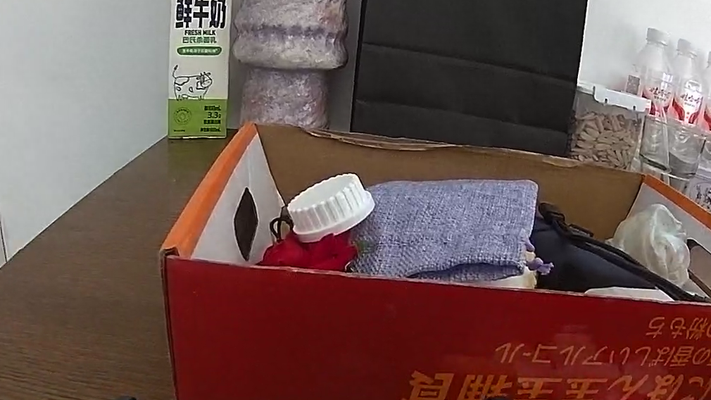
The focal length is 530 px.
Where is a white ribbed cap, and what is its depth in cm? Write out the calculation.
Location: (338, 202)
Endpoints: (292, 220), (369, 194)
Size in the image = sqrt((369 - 292)**2 + (220 - 194)**2) = 81 px
Physical size ~ 3.8 cm
Depth = focal length * physical size / size in the image = 530 * 3.8 / 81 = 24.9 cm
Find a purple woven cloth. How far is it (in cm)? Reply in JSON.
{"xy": [428, 230], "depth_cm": 23.4}
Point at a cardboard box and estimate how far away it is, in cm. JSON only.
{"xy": [283, 345], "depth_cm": 18.0}
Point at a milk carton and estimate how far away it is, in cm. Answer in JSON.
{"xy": [197, 49], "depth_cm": 56.1}
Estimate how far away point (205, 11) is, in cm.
54.3
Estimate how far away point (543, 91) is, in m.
0.53
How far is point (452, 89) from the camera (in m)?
0.55
